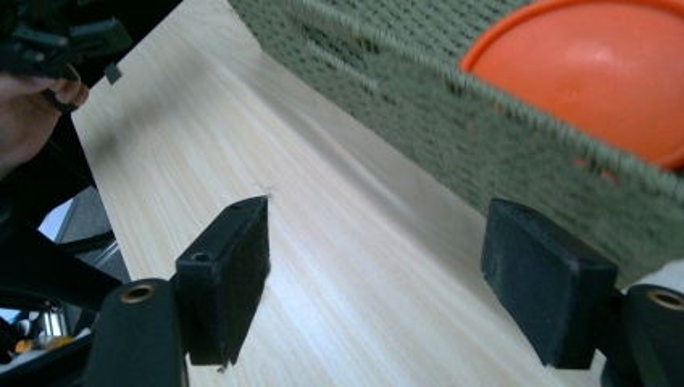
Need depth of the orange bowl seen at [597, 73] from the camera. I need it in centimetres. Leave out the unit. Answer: 22.2
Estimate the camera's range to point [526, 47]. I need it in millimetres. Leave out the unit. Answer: 244
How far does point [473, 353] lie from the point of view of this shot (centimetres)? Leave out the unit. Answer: 19.8
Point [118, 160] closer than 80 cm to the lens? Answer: Yes.
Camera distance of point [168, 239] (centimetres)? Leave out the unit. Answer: 33.0
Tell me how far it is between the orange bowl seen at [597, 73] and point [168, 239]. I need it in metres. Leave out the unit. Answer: 0.365
